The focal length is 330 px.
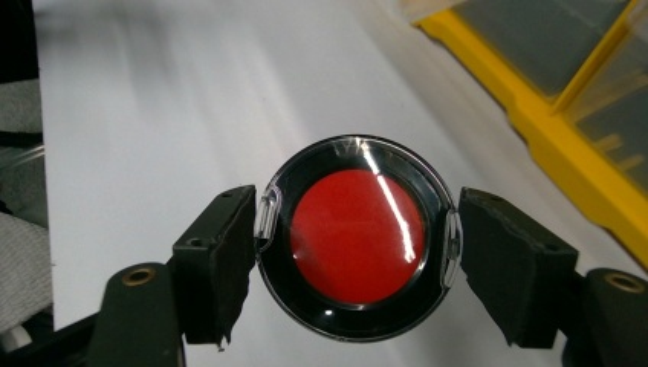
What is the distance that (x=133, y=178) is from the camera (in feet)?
0.78

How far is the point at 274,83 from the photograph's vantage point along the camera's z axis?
0.26 meters

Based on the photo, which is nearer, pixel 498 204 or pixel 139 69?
pixel 498 204

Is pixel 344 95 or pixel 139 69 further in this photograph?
pixel 139 69

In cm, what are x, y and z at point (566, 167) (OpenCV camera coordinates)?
(13.4, -1.0, 18.1)

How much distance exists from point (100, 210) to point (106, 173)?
3.0cm

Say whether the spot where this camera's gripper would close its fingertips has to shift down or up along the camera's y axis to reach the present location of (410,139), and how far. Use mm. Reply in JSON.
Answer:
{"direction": "up", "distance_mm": 38}

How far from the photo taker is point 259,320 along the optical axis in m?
0.18

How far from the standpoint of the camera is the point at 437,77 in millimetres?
241

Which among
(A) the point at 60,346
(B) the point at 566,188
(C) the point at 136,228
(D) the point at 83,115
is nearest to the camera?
(A) the point at 60,346

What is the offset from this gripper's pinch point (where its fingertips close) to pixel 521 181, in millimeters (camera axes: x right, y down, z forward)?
(111, -10, 86)

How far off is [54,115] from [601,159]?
0.39 meters

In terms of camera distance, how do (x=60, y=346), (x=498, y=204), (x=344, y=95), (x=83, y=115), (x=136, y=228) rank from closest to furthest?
(x=60, y=346) < (x=498, y=204) < (x=136, y=228) < (x=344, y=95) < (x=83, y=115)

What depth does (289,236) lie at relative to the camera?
97mm

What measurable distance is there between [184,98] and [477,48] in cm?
22.1

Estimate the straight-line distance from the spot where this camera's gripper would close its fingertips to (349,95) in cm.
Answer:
15.2

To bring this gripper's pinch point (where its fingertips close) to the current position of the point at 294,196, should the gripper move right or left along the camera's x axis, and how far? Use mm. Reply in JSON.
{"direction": "left", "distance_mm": 17}

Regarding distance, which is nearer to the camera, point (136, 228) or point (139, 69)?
point (136, 228)

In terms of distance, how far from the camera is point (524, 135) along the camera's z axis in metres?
0.20

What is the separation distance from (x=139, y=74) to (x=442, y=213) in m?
0.29

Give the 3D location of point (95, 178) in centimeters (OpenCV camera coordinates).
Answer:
(-16.8, -0.5, 24.3)

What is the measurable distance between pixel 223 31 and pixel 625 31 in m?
0.28

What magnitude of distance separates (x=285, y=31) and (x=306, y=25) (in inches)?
0.76

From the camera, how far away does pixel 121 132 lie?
10.23 inches

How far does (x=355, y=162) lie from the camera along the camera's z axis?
3.82 inches

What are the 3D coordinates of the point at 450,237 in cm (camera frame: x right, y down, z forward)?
(3.5, 1.5, 9.2)

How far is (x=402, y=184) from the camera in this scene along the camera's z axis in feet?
0.31
